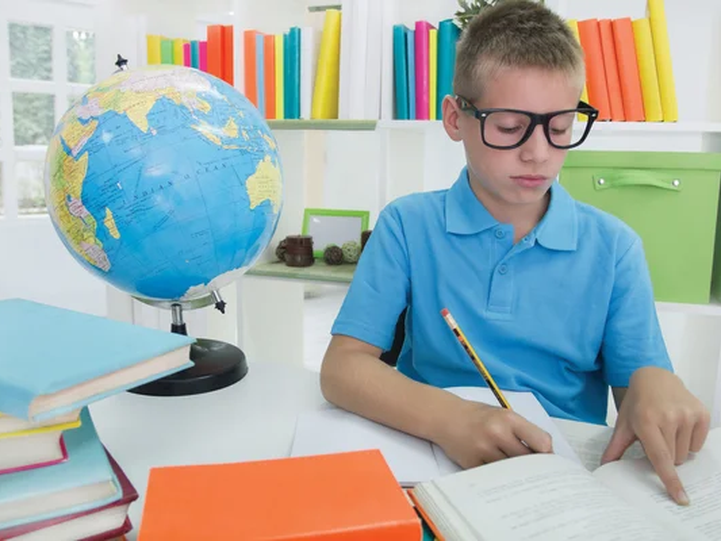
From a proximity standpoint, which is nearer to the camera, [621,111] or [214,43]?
[621,111]

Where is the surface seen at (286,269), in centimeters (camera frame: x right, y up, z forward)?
(-24, 0, 210)

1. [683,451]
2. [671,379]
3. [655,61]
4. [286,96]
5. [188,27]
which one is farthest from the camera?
[188,27]

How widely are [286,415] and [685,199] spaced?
1.28m

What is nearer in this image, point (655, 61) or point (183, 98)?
point (183, 98)

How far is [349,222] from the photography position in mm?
2266

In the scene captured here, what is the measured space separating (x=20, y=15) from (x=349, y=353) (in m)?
3.65

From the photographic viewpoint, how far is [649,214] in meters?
1.71

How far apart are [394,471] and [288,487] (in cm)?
19

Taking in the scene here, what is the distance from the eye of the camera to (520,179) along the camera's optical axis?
1.01 meters

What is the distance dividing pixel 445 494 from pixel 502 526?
2.7 inches

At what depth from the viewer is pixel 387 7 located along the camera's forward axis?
6.30 ft

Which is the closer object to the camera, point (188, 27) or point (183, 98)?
point (183, 98)

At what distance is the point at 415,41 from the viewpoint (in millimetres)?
1904

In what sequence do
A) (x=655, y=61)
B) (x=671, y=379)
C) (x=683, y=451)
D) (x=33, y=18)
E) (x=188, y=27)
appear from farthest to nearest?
(x=33, y=18) → (x=188, y=27) → (x=655, y=61) → (x=671, y=379) → (x=683, y=451)

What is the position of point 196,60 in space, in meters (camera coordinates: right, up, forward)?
(-0.56, 0.72, 2.21)

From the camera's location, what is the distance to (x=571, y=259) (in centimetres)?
110

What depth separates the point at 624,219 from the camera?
5.68 ft

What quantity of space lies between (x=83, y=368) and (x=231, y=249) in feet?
1.52

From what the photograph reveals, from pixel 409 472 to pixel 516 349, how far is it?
46 centimetres

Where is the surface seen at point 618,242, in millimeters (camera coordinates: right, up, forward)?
(446, 48, 1114)

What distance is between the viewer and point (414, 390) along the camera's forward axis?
2.73 ft

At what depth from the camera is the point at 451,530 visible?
0.54 metres
